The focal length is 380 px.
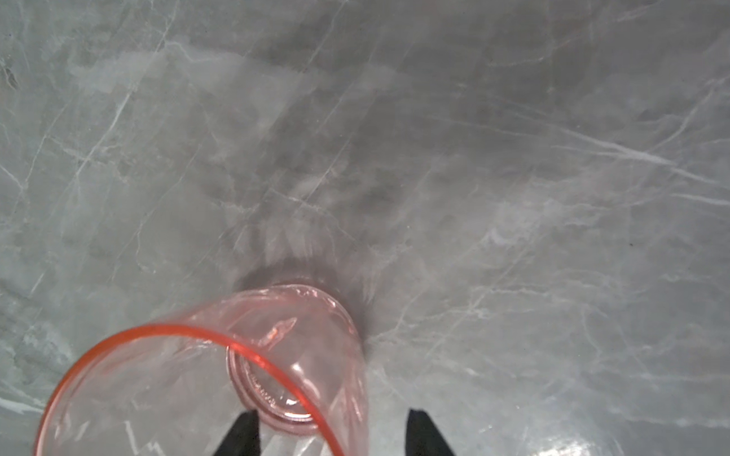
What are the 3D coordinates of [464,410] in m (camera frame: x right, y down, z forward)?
(0.041, 0.072, 0.168)

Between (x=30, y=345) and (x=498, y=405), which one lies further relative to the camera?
(x=30, y=345)

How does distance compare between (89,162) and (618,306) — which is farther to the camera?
(89,162)

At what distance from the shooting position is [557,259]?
0.159 m

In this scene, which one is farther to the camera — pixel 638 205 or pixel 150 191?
pixel 150 191

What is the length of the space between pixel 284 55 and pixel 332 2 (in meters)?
0.029

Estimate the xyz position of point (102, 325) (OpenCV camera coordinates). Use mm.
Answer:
(-136, 47, 185)

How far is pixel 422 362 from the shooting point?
0.168m

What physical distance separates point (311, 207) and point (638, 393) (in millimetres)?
146

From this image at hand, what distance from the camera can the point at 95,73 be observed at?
0.175 m

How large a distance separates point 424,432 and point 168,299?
0.144 metres

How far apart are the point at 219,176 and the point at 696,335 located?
0.661 ft

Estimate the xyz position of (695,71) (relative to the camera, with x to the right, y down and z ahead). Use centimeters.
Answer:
(12.0, -5.4, 14.9)

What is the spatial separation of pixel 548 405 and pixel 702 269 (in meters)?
0.074

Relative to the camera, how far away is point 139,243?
0.589 ft

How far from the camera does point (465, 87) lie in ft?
0.518

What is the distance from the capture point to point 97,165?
17.9 centimetres

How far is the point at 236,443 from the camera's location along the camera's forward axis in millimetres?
78

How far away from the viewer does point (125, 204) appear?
0.586 feet

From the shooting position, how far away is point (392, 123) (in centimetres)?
16.2

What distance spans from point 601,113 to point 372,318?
0.118m
